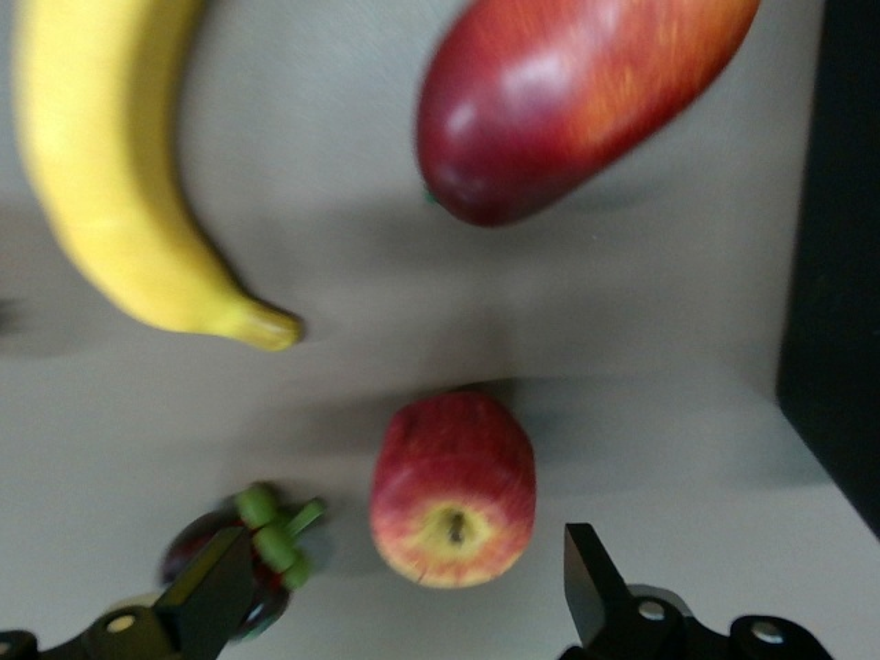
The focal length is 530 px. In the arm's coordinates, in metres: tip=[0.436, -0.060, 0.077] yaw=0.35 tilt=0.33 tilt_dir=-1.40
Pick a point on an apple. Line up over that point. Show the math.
Apple: pixel (454, 477)
Where the gripper would land: (420, 473)
Gap right in the picture ≈ 0.013 m
Gap up in the picture ≈ 0.000 m
Picture right, in the arm's axes = (cos(yaw), sin(yaw)) = (cos(0.35), sin(0.35)) = (0.939, 0.343)
Picture up, in the arm's axes = (-sin(yaw), cos(yaw)) = (-0.343, 0.939)
Move = gap right × picture right + gap up × picture up = 0.013 × (0.939, 0.343) + 0.000 × (-0.343, 0.939) = (0.012, 0.004) m
New position = tip + move = (0.436, -0.060) + (0.012, 0.004) = (0.448, -0.056) m
Length of the move = √(0.012² + 0.004²) = 0.013 m
Already lined up (within 0.02 m)? 0.013 < 0.02, so yes
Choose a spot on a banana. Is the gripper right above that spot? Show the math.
Banana: pixel (96, 62)
Where the gripper would land: (420, 473)
Gap right in the picture ≈ -0.097 m
Gap up in the picture ≈ 0.137 m
Picture right, in the arm's axes = (cos(yaw), sin(yaw)) = (cos(0.35), sin(0.35)) = (0.939, 0.343)
Picture up, in the arm's axes = (-sin(yaw), cos(yaw)) = (-0.343, 0.939)
Move = gap right × picture right + gap up × picture up = -0.097 × (0.939, 0.343) + 0.137 × (-0.343, 0.939) = (-0.138, 0.095) m
New position = tip + move = (0.436, -0.060) + (-0.138, 0.095) = (0.298, 0.035) m
Length of the move = √((-0.138)² + 0.095²) = 0.168 m
Lined up (within 0.02 m)? 0.168 ≥ 0.02, so no
